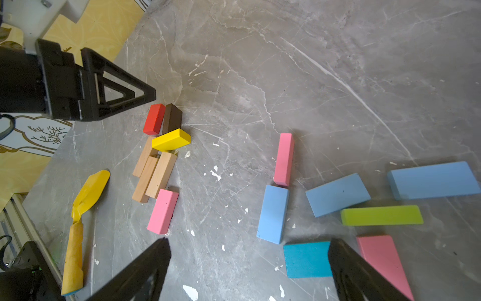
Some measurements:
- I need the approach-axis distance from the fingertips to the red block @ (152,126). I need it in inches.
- About 10.2 inches
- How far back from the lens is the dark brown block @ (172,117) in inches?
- About 12.5 inches
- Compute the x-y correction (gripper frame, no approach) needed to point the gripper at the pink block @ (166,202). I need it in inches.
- Left: 5.0 inches, down: 3.8 inches
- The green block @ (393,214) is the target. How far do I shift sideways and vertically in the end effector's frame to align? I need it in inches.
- Right: 5.3 inches, down: 1.2 inches
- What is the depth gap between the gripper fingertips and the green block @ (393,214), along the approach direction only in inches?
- About 2.1 inches
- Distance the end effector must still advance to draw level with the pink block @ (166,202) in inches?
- About 5.5 inches
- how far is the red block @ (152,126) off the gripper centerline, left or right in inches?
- Left: 7.4 inches
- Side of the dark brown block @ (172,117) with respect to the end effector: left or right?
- Left
